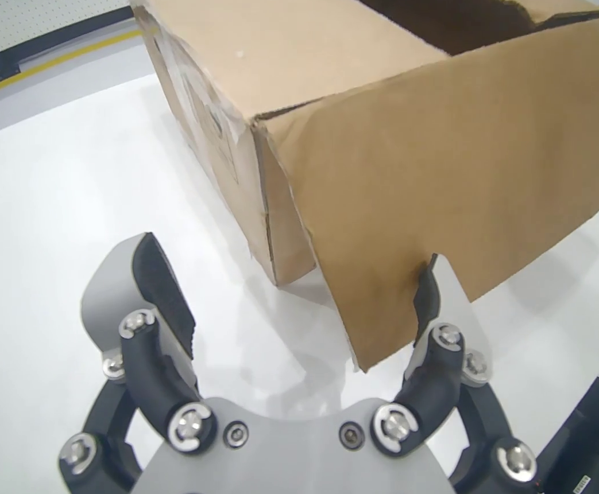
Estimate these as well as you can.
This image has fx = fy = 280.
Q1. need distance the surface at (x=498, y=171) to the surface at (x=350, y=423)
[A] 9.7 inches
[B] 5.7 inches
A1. [B]

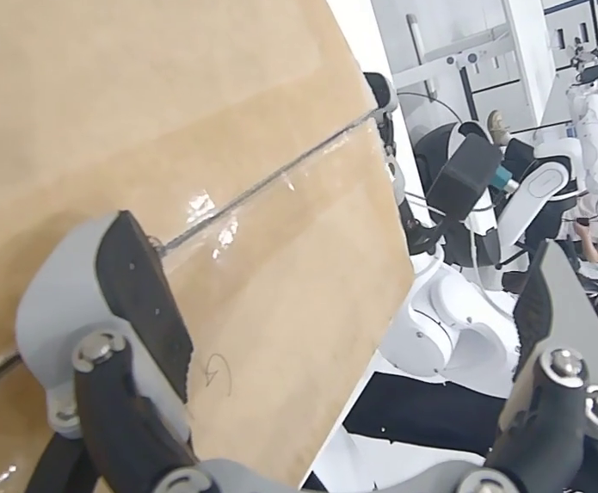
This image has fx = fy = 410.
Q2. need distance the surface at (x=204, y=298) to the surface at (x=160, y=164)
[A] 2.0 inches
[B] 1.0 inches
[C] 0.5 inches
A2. [A]

